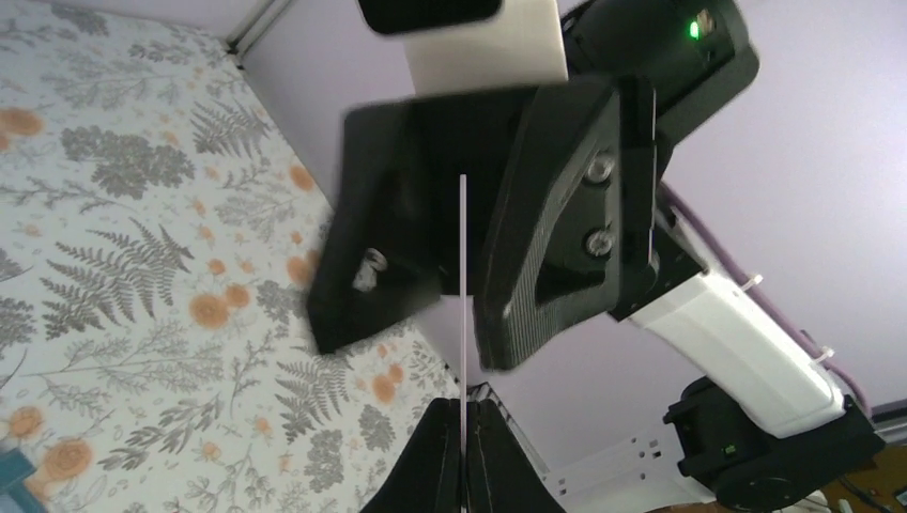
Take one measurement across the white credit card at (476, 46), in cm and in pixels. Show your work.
True size ≈ 4.6 cm
Opposite edges: (407, 54), (560, 38)
Size in pixels = √((560 - 407)² + (54 - 38)²) = 154 px
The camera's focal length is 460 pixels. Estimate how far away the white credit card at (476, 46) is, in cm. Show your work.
Depth = focal length × true size / size in pixels = 460 × 4.6 / 154 = 13.7 cm
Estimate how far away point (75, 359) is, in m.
0.370
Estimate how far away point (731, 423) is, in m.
0.366
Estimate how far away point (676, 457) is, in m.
0.394
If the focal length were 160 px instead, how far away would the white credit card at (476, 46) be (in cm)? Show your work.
Depth = focal length × true size / size in pixels = 160 × 4.6 / 154 = 4.8 cm
